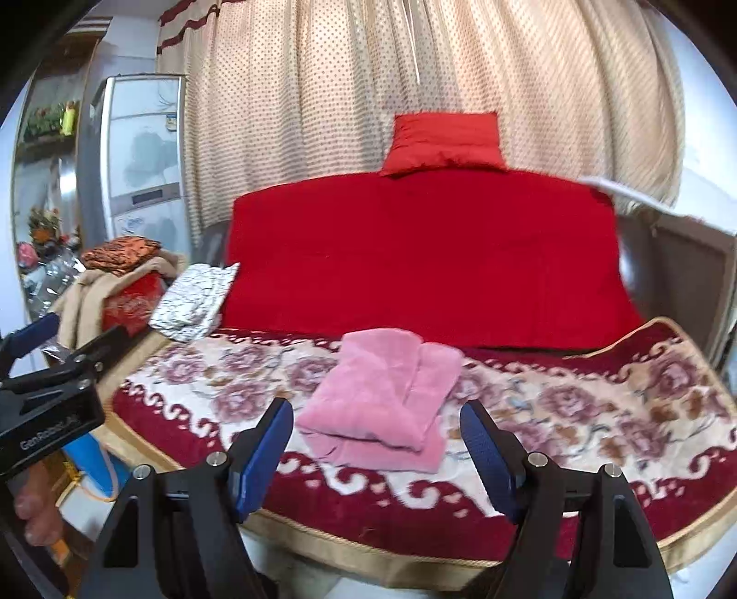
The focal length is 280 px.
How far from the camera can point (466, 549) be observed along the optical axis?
0.254 meters

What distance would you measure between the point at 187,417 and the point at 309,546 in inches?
14.09

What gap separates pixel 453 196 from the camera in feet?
2.470

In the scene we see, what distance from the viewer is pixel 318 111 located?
922 mm

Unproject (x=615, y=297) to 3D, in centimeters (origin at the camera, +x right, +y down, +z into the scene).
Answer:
(70.6, -8.0, 59.9)

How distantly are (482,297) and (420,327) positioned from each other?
0.182 metres

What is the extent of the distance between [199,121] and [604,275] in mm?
1886

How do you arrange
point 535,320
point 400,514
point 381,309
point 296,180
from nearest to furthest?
point 400,514 < point 535,320 < point 381,309 < point 296,180

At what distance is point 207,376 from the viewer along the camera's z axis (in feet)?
2.004

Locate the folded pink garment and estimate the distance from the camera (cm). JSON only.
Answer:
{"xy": [383, 396], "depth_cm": 38.8}

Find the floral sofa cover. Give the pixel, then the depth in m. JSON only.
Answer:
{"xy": [576, 405], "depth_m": 0.429}

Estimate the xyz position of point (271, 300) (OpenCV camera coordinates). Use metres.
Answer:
(-0.329, -0.079, 0.879)

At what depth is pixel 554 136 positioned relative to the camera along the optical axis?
71.9cm

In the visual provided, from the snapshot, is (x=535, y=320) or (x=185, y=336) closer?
(x=535, y=320)

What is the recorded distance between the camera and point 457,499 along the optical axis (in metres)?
0.312

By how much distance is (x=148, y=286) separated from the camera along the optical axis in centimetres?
77.2

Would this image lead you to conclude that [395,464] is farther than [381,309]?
No

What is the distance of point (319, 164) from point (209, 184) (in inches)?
25.44

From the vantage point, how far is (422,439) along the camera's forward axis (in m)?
0.321
